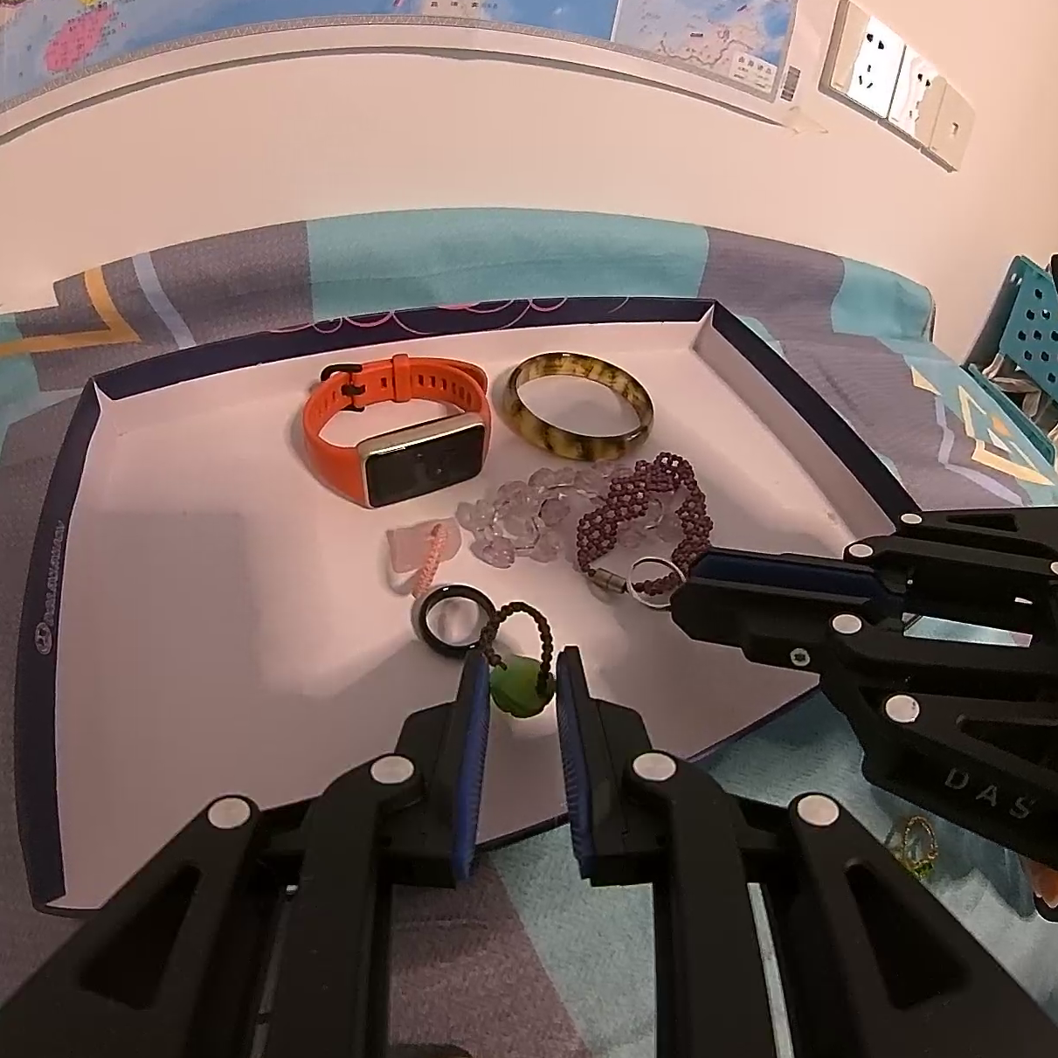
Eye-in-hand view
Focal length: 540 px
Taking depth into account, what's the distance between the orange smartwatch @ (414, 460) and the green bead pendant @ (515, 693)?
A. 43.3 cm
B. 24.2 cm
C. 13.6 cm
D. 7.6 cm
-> D. 7.6 cm
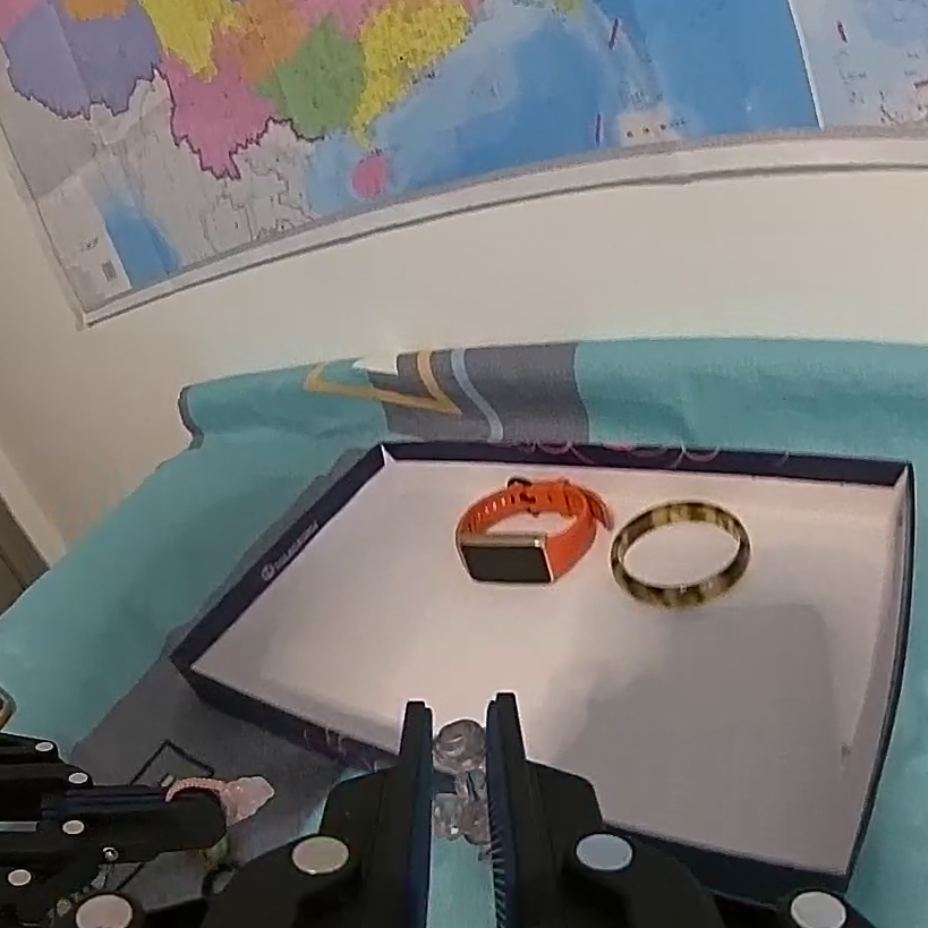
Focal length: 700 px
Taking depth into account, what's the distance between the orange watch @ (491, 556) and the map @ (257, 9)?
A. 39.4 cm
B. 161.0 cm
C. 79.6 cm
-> A. 39.4 cm
